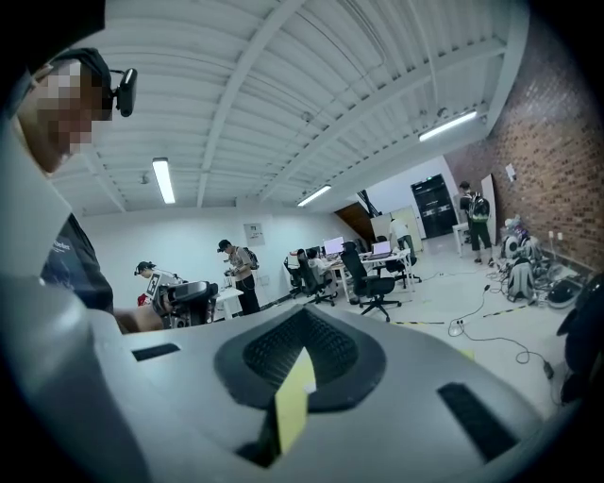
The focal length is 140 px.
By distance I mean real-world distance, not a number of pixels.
The straight-line distance between the point at (379,167) and the point at (218,280) is 4.85 meters.
Of the point at (246,215) and the point at (357,223), the one sitting further away is the point at (357,223).
The point at (293,232) is at a depth of 4.51 meters.
How much farther the point at (218,280) is than the point at (321,108) from the camera: 1.33 meters.
The z-distance from the camera to the point at (328,145) is 2.42 meters.
In the real scene, the point at (357,223) and the point at (246,215) are separated by 4.53 meters, point to point.
